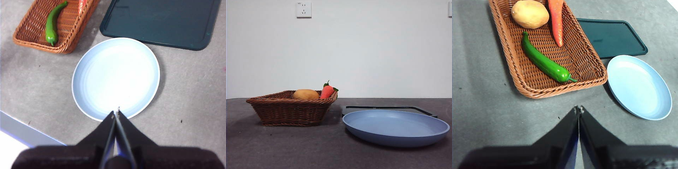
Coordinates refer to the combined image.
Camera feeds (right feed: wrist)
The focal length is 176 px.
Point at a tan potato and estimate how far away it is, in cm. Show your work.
Position in the image: (530, 14)
Edges: (510, 12), (549, 16)
Size in the image = sqrt((549 - 510)^2 + (16 - 12)^2) = 39 px
True size ≈ 8.5 cm
Depth = focal length * true size / size in the image = 176 * 8.5 / 39 = 38.4 cm
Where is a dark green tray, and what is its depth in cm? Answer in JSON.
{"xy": [611, 37], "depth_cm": 57.6}
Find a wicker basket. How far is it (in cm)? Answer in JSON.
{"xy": [512, 66], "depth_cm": 30.8}
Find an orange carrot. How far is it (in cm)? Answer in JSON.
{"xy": [556, 17], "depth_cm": 43.3}
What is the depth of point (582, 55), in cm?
41.2
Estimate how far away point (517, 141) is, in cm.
29.2
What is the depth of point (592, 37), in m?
0.535
